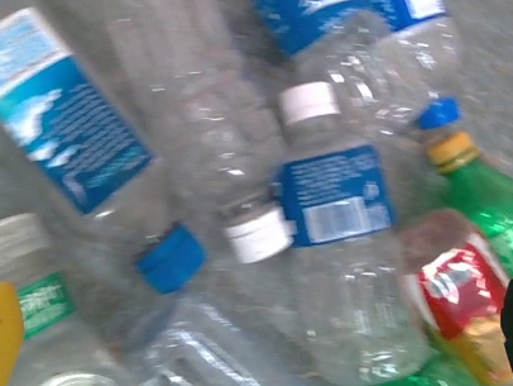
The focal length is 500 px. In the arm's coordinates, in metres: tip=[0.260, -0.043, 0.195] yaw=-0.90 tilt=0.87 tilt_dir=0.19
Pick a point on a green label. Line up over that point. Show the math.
Green label: pixel (46, 303)
Where the gripper would land: (86, 285)
Gap right in the picture ~ -0.023 m
Gap up in the picture ~ -0.006 m
Picture right, in the arm's axes = (cos(yaw), sin(yaw)) = (cos(-0.90), sin(-0.90)) = (0.622, -0.783)
Picture up, in the arm's axes = (-sin(yaw), cos(yaw)) = (0.783, 0.622)
Move = gap right * picture right + gap up * picture up = -0.023 * (0.622, -0.783) + (-0.006) * (0.783, 0.622) = (-0.019, 0.014) m
New position = tip + move = (0.260, -0.043) + (-0.019, 0.014) = (0.241, -0.029) m
Length of the move = sqrt((-0.019)**2 + 0.014**2) = 0.024 m
Already lined up (within 0.02 m)? 0.024 >= 0.02, so no
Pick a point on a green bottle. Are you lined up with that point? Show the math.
Green bottle: pixel (503, 208)
Where the gripper would land: (86, 285)
Gap right in the picture ~ 0.250 m
Gap up in the picture ~ 0.044 m
Picture right, in the arm's axes = (cos(yaw), sin(yaw)) = (cos(-0.90), sin(-0.90)) = (0.622, -0.783)
Picture up, in the arm's axes = (-sin(yaw), cos(yaw)) = (0.783, 0.622)
Move = gap right * picture right + gap up * picture up = 0.250 * (0.622, -0.783) + 0.044 * (0.783, 0.622) = (0.190, -0.168) m
New position = tip + move = (0.260, -0.043) + (0.190, -0.168) = (0.450, -0.211) m
Length of the move = sqrt(0.190**2 + (-0.168)**2) = 0.254 m
Lined up (within 0.02 m)? 0.254 >= 0.02, so no
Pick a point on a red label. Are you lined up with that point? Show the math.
Red label: pixel (464, 285)
Where the gripper would land: (86, 285)
Gap right in the picture ~ 0.196 m
Gap up in the picture ~ -0.004 m
Picture right, in the arm's axes = (cos(yaw), sin(yaw)) = (cos(-0.90), sin(-0.90)) = (0.622, -0.783)
Picture up, in the arm's axes = (-sin(yaw), cos(yaw)) = (0.783, 0.622)
Move = gap right * picture right + gap up * picture up = 0.196 * (0.622, -0.783) + (-0.004) * (0.783, 0.622) = (0.119, -0.156) m
New position = tip + move = (0.260, -0.043) + (0.119, -0.156) = (0.379, -0.199) m
Length of the move = sqrt(0.119**2 + (-0.156)**2) = 0.196 m
Lined up (within 0.02 m)? 0.196 >= 0.02, so no
